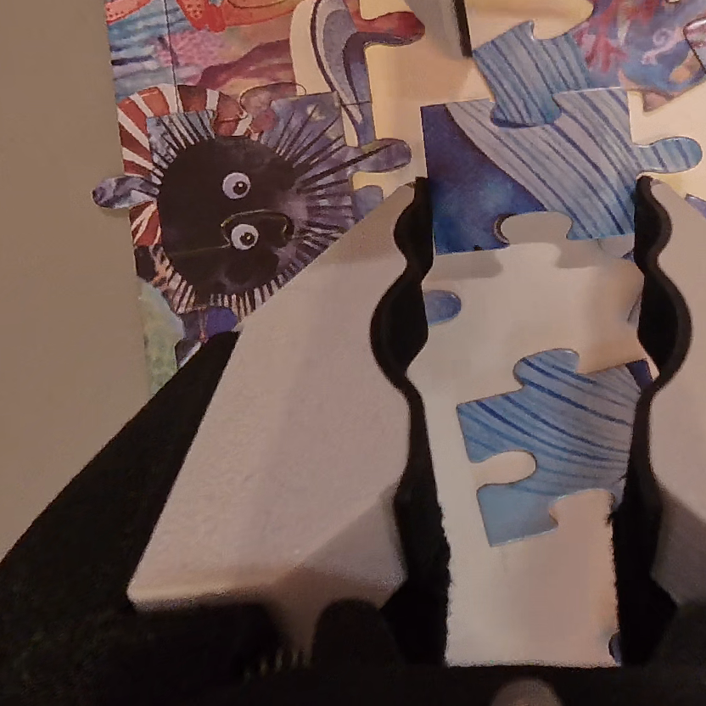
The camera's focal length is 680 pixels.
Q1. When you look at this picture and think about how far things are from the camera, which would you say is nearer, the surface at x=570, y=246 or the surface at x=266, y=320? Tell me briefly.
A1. The surface at x=266, y=320, by the look of it.

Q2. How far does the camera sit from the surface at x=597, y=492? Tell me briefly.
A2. 16.1 centimeters from the camera.

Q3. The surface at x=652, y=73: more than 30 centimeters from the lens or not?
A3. no

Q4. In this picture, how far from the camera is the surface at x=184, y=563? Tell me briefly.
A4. The camera is 7.4 centimeters from the surface at x=184, y=563.

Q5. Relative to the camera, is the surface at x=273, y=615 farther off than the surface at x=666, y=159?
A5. no

